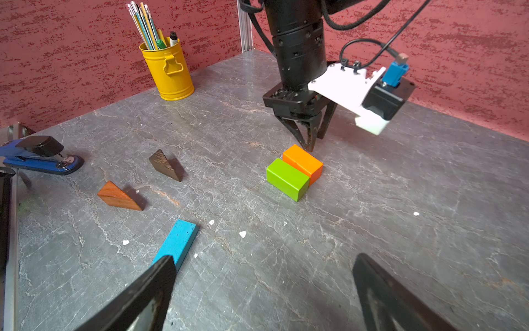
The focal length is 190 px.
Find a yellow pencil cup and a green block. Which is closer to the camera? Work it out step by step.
Yellow pencil cup: at (166, 61), depth ~ 42.7 cm
Green block: at (285, 177), depth ~ 27.2 cm
Depths: 27.2 < 42.7
Closer: green block
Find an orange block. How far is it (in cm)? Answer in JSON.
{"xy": [296, 156], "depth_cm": 29.7}
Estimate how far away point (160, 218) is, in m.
0.27
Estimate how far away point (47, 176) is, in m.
0.34
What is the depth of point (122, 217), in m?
0.28
